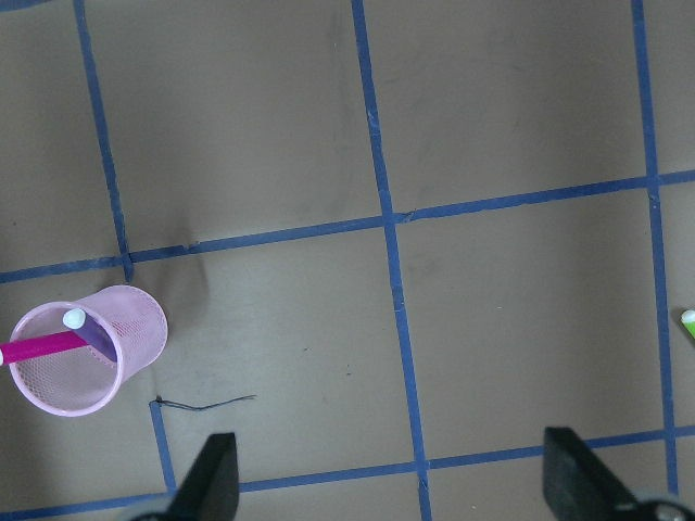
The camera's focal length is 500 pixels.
1. how far forward along the tool axis is the purple pen located at 76,319 relative to the finger tips
[1] 4.0 inches
[2] 7.8 inches
[2] 7.8 inches
2. Is the purple pen located at 76,319 positioned to the left or right of the gripper in this frame?
[1] right
[2] left
[2] left
